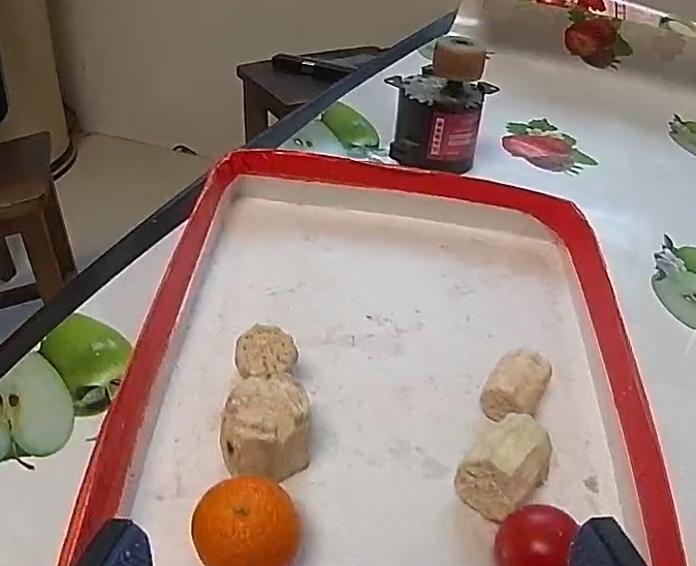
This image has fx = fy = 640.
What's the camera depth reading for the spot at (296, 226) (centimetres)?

35 cm

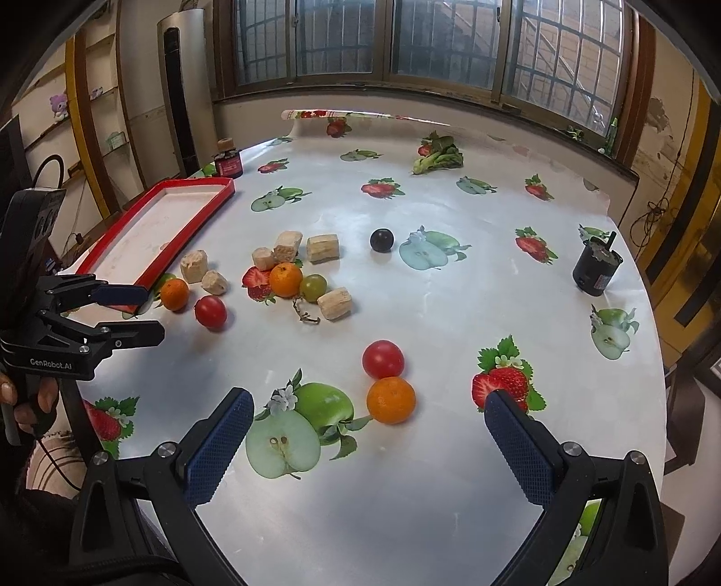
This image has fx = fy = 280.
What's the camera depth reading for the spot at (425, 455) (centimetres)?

18 cm

